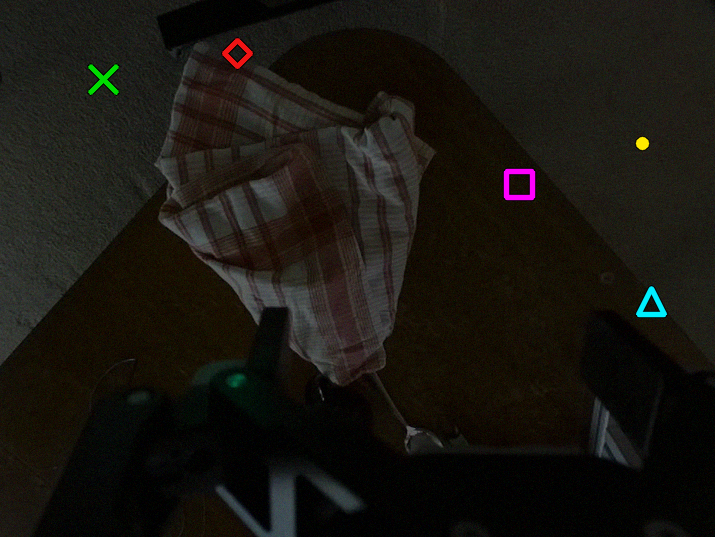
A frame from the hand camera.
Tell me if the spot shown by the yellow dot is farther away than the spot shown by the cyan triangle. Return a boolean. True
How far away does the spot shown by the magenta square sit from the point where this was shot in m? 0.584 meters
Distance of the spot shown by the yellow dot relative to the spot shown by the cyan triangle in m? 0.814 meters
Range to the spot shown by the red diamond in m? 1.281 meters
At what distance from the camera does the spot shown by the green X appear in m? 1.327 meters
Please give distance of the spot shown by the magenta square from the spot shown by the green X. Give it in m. 1.156 meters
